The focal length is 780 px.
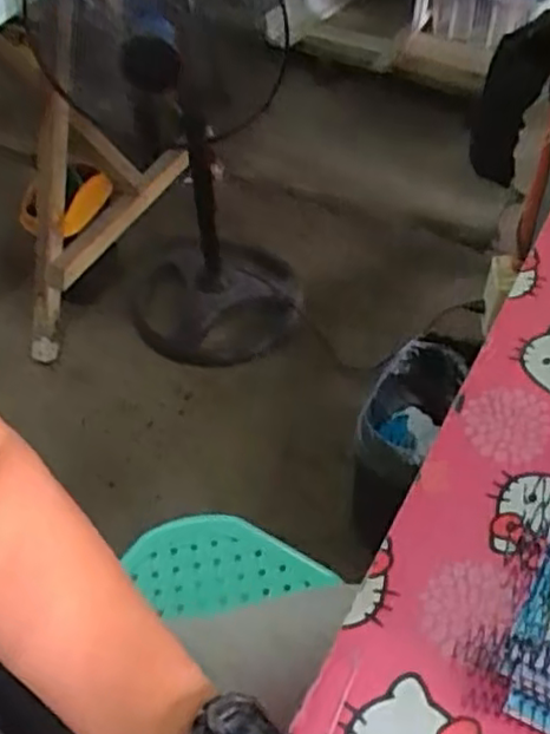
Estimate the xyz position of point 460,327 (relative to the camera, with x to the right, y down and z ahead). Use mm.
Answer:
(315, -66, 1335)

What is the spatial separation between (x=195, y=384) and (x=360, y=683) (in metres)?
1.267

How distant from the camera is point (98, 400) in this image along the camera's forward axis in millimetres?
1665

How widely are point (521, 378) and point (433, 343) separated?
0.742 m

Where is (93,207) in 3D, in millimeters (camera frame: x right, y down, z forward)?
(-392, -345, 1670)

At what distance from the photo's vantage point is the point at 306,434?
1.690 m

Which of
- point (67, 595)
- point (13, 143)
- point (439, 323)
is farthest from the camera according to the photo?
point (13, 143)

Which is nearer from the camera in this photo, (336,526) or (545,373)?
(545,373)

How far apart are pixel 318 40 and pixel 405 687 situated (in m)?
2.300

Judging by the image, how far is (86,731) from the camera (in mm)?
323

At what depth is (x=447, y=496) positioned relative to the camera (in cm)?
53.5

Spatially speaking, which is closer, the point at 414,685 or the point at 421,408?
the point at 414,685

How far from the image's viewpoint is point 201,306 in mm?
1829

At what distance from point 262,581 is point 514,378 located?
1.090 ft

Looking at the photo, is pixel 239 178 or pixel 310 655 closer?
pixel 310 655

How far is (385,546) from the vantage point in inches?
20.01

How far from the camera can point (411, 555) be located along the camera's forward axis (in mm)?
502

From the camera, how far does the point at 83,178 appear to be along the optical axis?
5.466 ft

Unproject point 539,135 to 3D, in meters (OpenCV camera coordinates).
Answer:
(0.533, -0.466, 1.602)

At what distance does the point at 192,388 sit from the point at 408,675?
1266 mm

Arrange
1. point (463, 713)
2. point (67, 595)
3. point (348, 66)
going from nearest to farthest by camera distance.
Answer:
point (67, 595) < point (463, 713) < point (348, 66)

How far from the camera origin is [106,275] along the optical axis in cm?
189.0

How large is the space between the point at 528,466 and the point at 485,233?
4.985 feet
